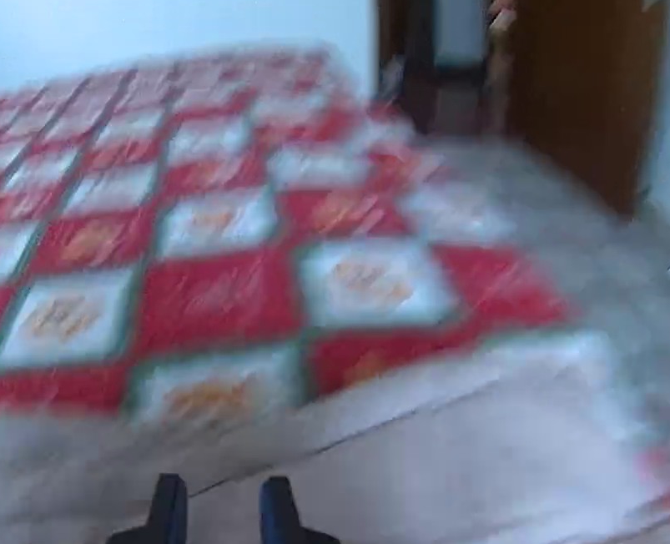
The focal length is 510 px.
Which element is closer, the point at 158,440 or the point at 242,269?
the point at 158,440

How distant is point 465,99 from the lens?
328.1 centimetres

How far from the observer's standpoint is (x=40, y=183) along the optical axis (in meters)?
0.480

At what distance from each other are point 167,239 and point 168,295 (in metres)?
0.074

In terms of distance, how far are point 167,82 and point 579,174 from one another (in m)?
1.838

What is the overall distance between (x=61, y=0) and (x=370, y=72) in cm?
126.6

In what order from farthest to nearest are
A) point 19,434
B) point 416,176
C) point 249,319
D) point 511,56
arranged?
point 511,56
point 416,176
point 249,319
point 19,434

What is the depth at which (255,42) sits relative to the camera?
74.62 inches

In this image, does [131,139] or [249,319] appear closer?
[249,319]

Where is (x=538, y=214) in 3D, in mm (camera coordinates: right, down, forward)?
(768, -234, 1820)

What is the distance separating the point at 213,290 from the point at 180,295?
21 mm

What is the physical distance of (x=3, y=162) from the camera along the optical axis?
1.823 feet

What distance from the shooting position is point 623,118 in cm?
170.9

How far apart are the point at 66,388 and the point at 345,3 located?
80.20 inches

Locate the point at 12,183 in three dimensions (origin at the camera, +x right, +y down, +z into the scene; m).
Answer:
(-0.348, -0.113, 0.486)

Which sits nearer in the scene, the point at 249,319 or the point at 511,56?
the point at 249,319

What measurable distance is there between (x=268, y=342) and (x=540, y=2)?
2.416 metres

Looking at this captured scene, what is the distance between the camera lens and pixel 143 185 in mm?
456

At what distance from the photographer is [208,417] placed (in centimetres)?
23.1

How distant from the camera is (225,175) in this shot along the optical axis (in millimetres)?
464

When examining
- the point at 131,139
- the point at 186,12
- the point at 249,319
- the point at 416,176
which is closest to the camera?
the point at 249,319

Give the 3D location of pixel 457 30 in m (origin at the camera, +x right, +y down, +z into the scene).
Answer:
(1.026, -1.875, 3.610)

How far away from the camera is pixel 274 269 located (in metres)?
0.335
